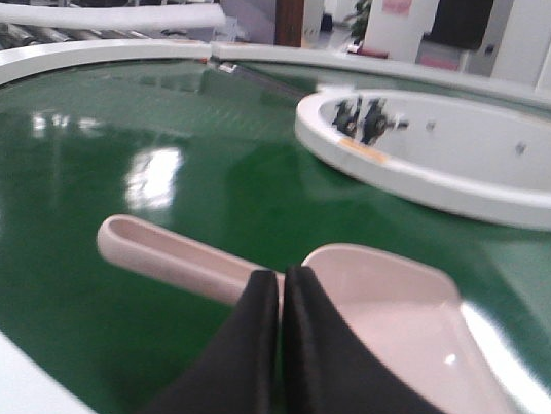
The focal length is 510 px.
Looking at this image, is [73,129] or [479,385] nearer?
[479,385]

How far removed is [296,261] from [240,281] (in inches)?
6.95

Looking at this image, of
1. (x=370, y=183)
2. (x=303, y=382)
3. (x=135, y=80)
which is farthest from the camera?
(x=135, y=80)

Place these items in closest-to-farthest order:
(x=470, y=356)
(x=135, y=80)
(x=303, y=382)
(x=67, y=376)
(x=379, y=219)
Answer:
(x=303, y=382) < (x=67, y=376) < (x=470, y=356) < (x=379, y=219) < (x=135, y=80)

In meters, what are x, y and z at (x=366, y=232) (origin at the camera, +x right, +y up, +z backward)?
(0.100, -0.028, -0.562)

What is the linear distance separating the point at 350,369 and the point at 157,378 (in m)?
0.277

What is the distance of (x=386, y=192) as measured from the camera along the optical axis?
675mm

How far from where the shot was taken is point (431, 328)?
416 millimetres

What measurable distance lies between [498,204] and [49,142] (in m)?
0.565

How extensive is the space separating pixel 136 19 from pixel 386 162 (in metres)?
1.284

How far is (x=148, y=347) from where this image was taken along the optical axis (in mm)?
351

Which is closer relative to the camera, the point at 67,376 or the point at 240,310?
the point at 240,310

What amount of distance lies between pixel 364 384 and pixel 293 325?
28 mm

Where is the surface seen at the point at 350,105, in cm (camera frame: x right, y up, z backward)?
(15.3, 20.8, -103.2)

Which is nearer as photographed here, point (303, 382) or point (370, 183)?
point (303, 382)

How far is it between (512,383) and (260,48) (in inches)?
51.33

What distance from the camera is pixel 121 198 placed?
1.789ft

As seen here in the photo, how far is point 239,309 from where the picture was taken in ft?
0.311

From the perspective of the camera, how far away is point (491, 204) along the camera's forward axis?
622 millimetres

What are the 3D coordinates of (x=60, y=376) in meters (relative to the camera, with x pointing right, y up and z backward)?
(-0.130, -0.102, -0.317)

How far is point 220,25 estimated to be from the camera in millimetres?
1832

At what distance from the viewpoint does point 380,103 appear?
1.106 metres

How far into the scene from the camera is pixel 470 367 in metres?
0.380
